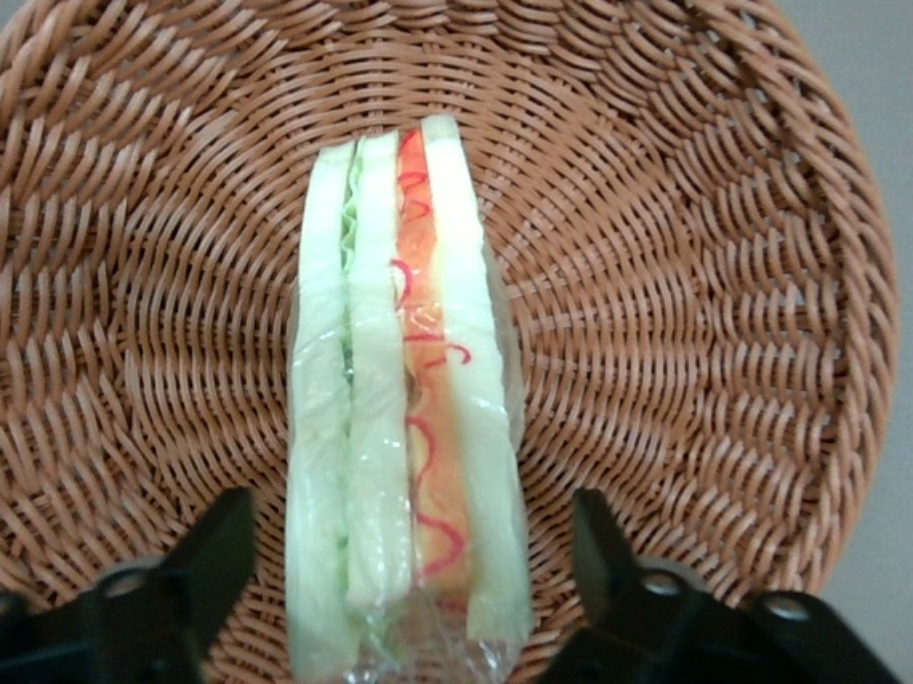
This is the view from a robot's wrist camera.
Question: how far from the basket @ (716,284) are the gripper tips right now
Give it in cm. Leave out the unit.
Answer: 13.2

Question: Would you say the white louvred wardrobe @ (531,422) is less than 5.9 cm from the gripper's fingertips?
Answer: can't see any white louvred wardrobe

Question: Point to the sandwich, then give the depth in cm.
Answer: (404,414), 13.0 cm

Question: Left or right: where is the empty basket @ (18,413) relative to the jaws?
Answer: not in view

